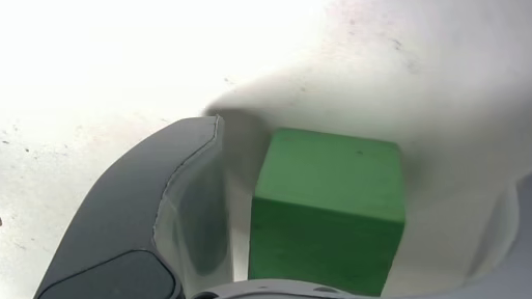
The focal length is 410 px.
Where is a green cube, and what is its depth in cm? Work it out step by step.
Pixel: (329, 194)
Endpoints: (253, 200), (403, 222)
Apparent size = √((403 - 253)² + (222 - 200)²) = 152 px
Physical size ≈ 3.9 cm
Distance from the camera = focal length · physical size / apparent size = 410 · 3.9 / 152 = 10.5 cm
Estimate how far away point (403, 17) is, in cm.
11.1
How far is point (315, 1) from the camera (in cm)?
11.5
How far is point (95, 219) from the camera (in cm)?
8.3
